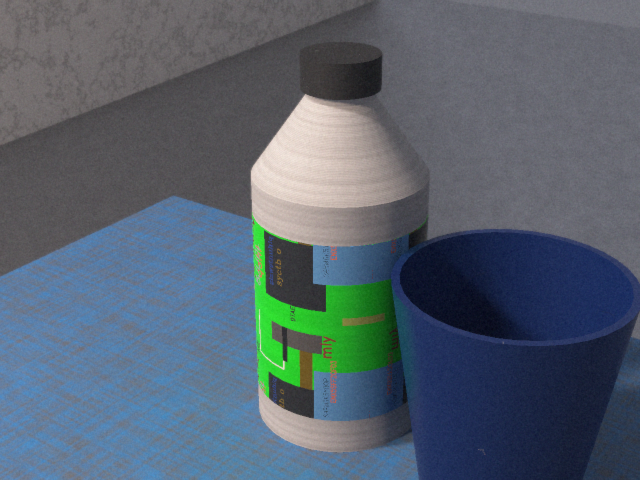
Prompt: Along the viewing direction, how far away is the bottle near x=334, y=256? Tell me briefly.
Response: It's roughly 367 millimetres from the lens.

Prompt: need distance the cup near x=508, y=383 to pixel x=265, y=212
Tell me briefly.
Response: ~110 millimetres

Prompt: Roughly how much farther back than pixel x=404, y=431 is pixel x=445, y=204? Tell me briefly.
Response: Around 2476 millimetres, I think.

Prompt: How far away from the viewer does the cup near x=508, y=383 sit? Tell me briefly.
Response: I'd say 324 millimetres.

